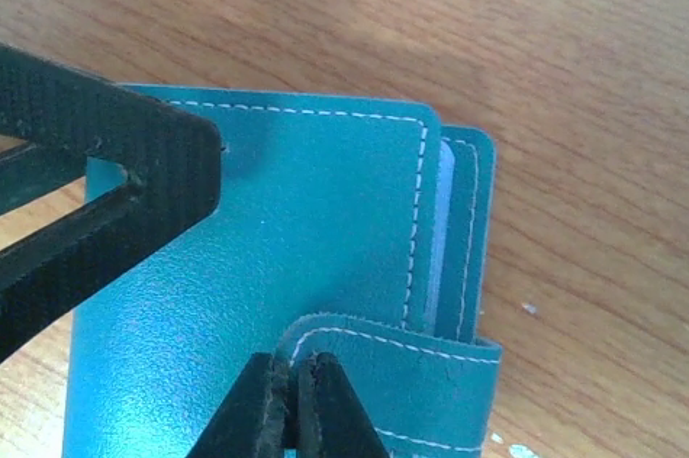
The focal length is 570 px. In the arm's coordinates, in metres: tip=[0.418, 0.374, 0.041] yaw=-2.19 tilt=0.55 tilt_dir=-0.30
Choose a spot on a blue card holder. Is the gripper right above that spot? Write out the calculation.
Blue card holder: pixel (343, 242)
Where the gripper would land: (322, 339)
Offset right in the image: about 0.007 m
Offset up in the image: about 0.022 m
Image right, in the arm's axes = (cos(yaw), sin(yaw)) = (cos(-2.19), sin(-2.19)) = (-0.580, -0.814)
Image up, in the arm's axes = (-sin(yaw), cos(yaw)) = (0.814, -0.580)
Move = offset right * image right + offset up * image up = 0.007 * (-0.580, -0.814) + 0.022 * (0.814, -0.580) = (0.014, -0.018) m
New position = tip + move = (0.418, 0.374) + (0.014, -0.018) = (0.432, 0.356) m
Distance to move = sqrt(0.014^2 + (-0.018)^2) = 0.023 m
Lined up (within 0.02 m)? 0.023 >= 0.02, so no
